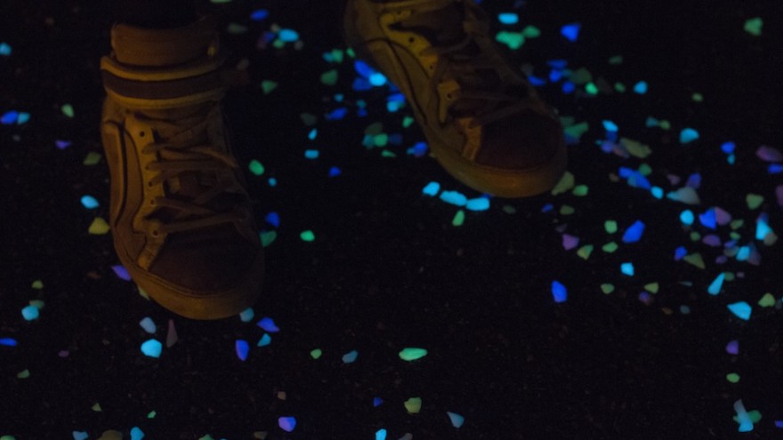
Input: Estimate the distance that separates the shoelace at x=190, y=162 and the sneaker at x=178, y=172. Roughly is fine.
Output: The real-world distance between the shoelace at x=190, y=162 and the sneaker at x=178, y=172 is approximately 12 mm.
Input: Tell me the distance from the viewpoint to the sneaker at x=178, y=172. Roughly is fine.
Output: Looking through the camera, the sneaker at x=178, y=172 is about 983 mm away.
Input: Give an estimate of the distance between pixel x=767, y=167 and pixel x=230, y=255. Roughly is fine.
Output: Pixel x=767, y=167 and pixel x=230, y=255 are 475 mm apart.
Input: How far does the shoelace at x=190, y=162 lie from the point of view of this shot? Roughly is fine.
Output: The distance from the camera to the shoelace at x=190, y=162 is 981 mm.
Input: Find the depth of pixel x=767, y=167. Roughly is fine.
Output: From where the picture was taken, pixel x=767, y=167 is about 1116 mm away.
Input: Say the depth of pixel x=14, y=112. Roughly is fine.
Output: Along the camera's viewing axis, pixel x=14, y=112 is 1141 mm out.
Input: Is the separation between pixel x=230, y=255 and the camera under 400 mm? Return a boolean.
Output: false
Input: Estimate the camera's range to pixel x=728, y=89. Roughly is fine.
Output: From where the picture was taken, pixel x=728, y=89 is about 1182 mm away.
